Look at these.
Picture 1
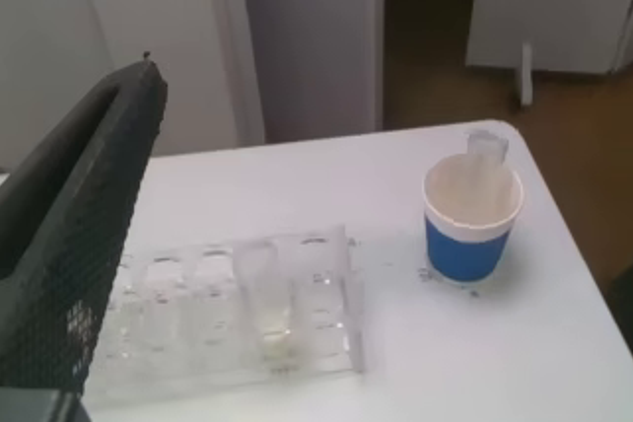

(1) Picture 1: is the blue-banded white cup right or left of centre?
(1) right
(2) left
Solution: 1
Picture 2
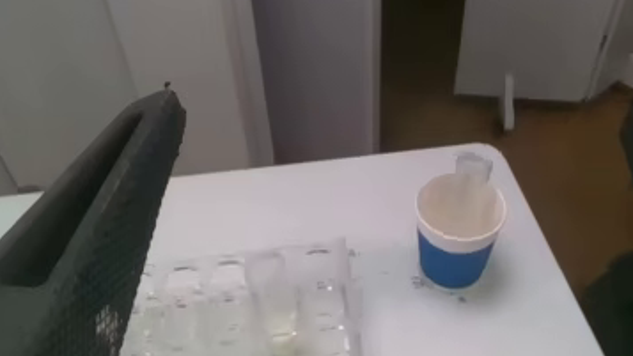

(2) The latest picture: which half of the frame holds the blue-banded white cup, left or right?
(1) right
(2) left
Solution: 1
